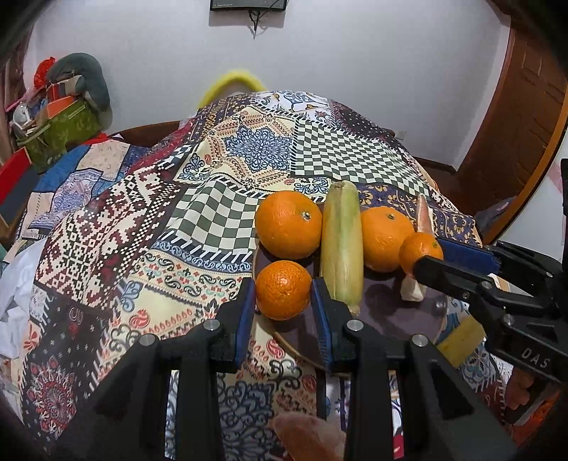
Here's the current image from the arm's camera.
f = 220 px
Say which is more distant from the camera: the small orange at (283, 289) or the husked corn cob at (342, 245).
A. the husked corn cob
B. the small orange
A

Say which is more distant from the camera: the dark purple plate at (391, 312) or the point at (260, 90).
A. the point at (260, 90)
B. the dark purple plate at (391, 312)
A

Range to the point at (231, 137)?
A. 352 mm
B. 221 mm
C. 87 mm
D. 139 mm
A

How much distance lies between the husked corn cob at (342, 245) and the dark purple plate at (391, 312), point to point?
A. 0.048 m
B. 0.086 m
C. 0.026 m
B

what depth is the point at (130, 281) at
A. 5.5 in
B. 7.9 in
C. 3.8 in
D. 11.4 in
A

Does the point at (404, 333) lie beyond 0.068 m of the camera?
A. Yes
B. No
A

